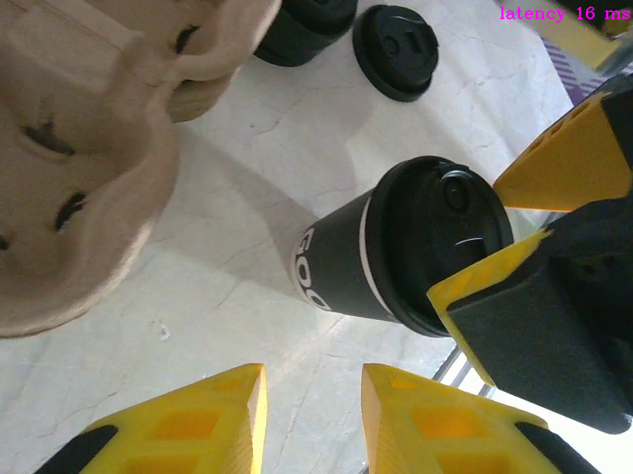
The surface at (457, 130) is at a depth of 38.7 cm.
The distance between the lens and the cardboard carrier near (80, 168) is 17.2 cm.
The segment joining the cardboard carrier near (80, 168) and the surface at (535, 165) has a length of 21.2 cm.
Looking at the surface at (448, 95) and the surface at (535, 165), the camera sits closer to the surface at (535, 165).
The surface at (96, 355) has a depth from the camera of 19.9 cm.
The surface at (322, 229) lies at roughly 22.9 cm from the camera.
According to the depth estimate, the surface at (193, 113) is 19.5 cm from the camera.
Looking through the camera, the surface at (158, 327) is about 21.7 cm away.
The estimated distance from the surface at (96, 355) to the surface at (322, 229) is 13.8 cm.
